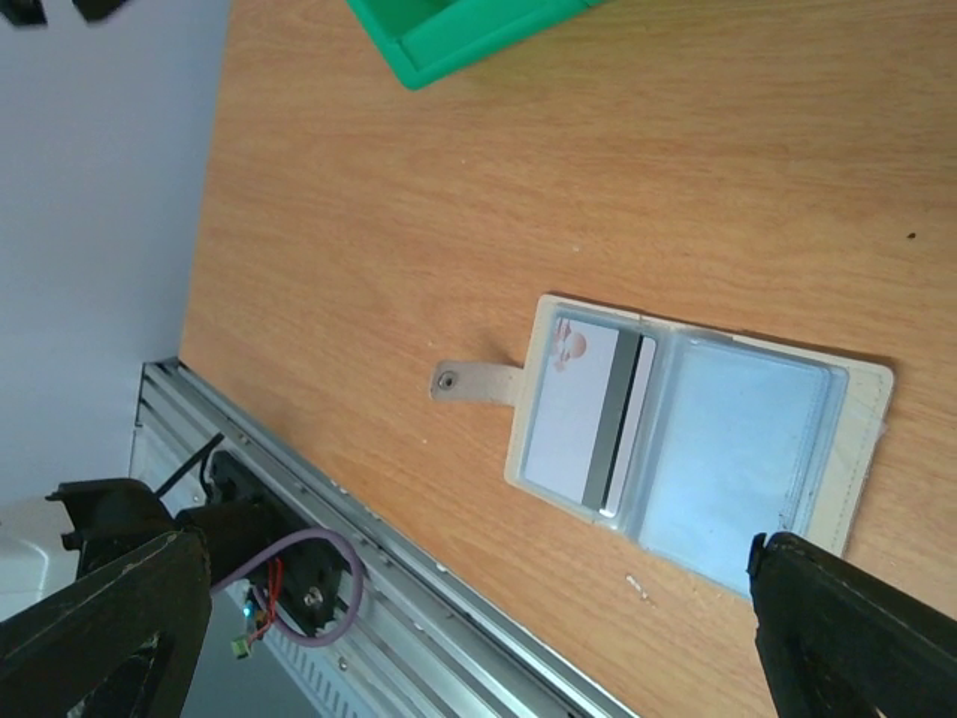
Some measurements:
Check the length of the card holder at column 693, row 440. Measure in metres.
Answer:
around 0.157 metres
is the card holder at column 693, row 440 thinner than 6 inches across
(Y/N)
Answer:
Y.
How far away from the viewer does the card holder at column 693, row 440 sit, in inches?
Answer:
Close to 9.7 inches.
